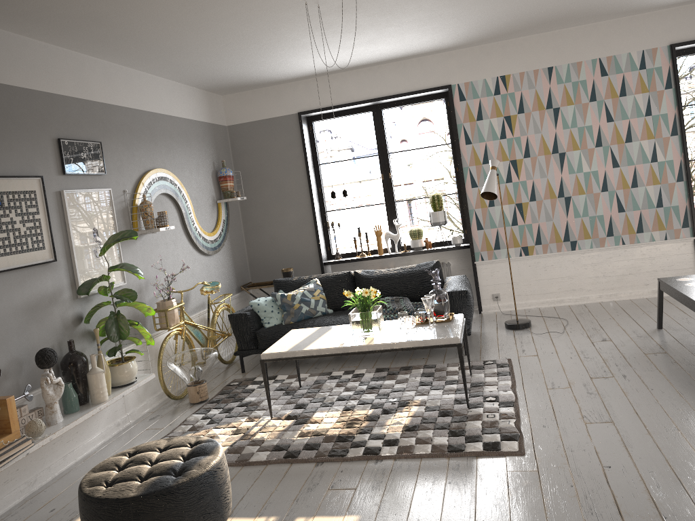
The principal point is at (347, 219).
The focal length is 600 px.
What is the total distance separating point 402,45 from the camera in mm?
6155

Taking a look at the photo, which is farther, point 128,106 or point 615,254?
point 615,254

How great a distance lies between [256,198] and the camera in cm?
742

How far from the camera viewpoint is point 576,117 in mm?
6520

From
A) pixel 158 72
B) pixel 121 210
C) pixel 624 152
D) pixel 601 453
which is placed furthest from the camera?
pixel 624 152

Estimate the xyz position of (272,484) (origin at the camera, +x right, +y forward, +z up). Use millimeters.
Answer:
(-425, 3400, -1499)

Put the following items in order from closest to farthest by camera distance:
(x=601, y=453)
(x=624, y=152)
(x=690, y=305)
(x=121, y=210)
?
(x=601, y=453) → (x=690, y=305) → (x=121, y=210) → (x=624, y=152)

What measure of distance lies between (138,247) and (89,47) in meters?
1.70

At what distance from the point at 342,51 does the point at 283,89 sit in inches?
54.5

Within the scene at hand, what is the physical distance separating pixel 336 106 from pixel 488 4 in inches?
94.7

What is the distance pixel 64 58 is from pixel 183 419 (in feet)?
9.70

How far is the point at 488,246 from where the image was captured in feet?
22.4

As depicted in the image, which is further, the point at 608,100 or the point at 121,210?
the point at 608,100

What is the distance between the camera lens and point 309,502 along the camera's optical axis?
3.13 meters

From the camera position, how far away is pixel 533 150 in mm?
6648

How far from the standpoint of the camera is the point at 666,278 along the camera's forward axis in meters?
5.15

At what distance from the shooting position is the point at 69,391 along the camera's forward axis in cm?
398

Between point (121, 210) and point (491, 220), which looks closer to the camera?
point (121, 210)

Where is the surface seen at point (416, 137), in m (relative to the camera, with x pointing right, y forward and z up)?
(4.32, 37.62, 5.15)

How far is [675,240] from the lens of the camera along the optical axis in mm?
6359

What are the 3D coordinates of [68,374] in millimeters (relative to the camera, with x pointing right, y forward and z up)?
(-1894, 4073, -1049)

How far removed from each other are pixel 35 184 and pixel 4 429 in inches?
64.0

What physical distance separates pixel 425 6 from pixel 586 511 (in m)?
3.81
